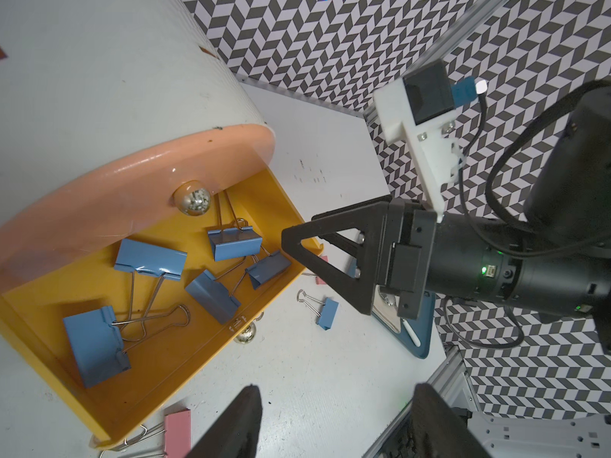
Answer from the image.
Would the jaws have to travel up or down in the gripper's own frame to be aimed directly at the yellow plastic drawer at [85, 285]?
down
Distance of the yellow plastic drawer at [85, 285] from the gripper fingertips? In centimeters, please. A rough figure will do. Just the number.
23
